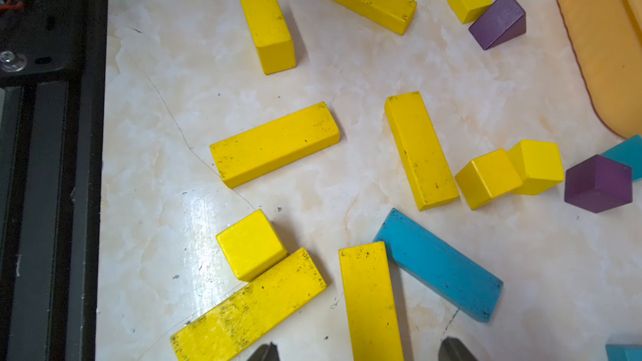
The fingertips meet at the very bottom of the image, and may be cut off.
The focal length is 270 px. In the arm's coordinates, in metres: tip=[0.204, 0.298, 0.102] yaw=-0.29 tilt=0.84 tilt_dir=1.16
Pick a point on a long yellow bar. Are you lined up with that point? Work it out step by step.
Long yellow bar: pixel (370, 305)
Going straight down, the gripper lands at: (343, 338)
Offset right in the image ~ 0.014 m
Offset up in the image ~ 0.018 m
Image right, in the arm's axes = (cos(yaw), sin(yaw)) = (cos(-0.29), sin(-0.29)) = (0.958, -0.286)
Image up, in the arm's axes = (-sin(yaw), cos(yaw)) = (0.286, 0.958)
Move = offset right * image right + offset up * image up = 0.014 * (0.958, -0.286) + 0.018 * (0.286, 0.958) = (0.019, 0.013) m
Target = tip + move = (0.204, 0.298) + (0.019, 0.013) = (0.223, 0.311) m
Length of the move = sqrt(0.019**2 + 0.013**2) = 0.023 m
Lined up (within 0.02 m)? 0.023 >= 0.02, so no
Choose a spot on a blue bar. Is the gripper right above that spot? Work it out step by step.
Blue bar: pixel (439, 264)
Going straight down, the gripper lands at: (343, 338)
Offset right in the image ~ 0.063 m
Offset up in the image ~ 0.043 m
Image right, in the arm's axes = (cos(yaw), sin(yaw)) = (cos(-0.29), sin(-0.29)) = (0.958, -0.286)
Image up, in the arm's axes = (-sin(yaw), cos(yaw)) = (0.286, 0.958)
Move = offset right * image right + offset up * image up = 0.063 * (0.958, -0.286) + 0.043 * (0.286, 0.958) = (0.073, 0.023) m
Target = tip + move = (0.204, 0.298) + (0.073, 0.023) = (0.277, 0.321) m
Length of the move = sqrt(0.073**2 + 0.023**2) = 0.077 m
Lined up (within 0.02 m)? 0.077 >= 0.02, so no
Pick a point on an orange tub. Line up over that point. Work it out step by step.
Orange tub: pixel (634, 98)
Going straight down, the gripper lands at: (343, 338)
Offset right in the image ~ 0.228 m
Offset up in the image ~ 0.167 m
Image right, in the arm's axes = (cos(yaw), sin(yaw)) = (cos(-0.29), sin(-0.29)) = (0.958, -0.286)
Image up, in the arm's axes = (-sin(yaw), cos(yaw)) = (0.286, 0.958)
Move = offset right * image right + offset up * image up = 0.228 * (0.958, -0.286) + 0.167 * (0.286, 0.958) = (0.266, 0.095) m
Target = tip + move = (0.204, 0.298) + (0.266, 0.095) = (0.470, 0.393) m
Length of the move = sqrt(0.266**2 + 0.095**2) = 0.282 m
Already lined up (within 0.02 m)? 0.282 >= 0.02, so no
